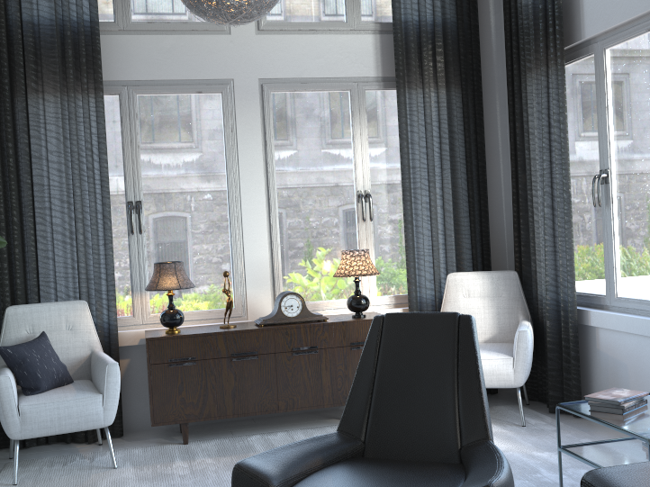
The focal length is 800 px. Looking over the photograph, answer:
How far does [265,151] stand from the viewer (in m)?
4.93

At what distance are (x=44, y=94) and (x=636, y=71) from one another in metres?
3.18

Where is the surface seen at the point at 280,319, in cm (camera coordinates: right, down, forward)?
(-25, 43, 453)

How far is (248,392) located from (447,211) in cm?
171

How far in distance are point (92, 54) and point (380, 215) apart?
1.99 m

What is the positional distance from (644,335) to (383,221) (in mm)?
1778

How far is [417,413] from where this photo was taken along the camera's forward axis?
2726 millimetres

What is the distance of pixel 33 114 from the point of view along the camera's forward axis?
4486 millimetres

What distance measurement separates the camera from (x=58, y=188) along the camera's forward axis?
4503mm

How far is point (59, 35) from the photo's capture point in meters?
4.52

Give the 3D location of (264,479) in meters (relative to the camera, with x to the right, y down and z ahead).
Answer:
(-0.18, 0.70, 2.35)

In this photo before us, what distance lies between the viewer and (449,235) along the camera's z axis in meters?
5.06

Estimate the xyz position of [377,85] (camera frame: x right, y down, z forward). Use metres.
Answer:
(0.33, -1.00, 5.08)

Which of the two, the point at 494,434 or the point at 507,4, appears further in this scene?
the point at 507,4

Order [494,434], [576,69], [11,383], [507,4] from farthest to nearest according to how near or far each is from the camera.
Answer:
[507,4] → [576,69] → [494,434] → [11,383]

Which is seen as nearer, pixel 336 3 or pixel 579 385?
pixel 579 385

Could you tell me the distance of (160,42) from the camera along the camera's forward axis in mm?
4770

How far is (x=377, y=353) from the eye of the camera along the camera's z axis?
2.86 metres

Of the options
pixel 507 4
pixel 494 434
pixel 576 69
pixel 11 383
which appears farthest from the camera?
pixel 507 4

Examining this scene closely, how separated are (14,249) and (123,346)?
2.69ft

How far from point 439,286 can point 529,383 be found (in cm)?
81

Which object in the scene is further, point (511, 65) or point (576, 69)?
point (511, 65)

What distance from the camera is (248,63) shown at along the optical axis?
193 inches
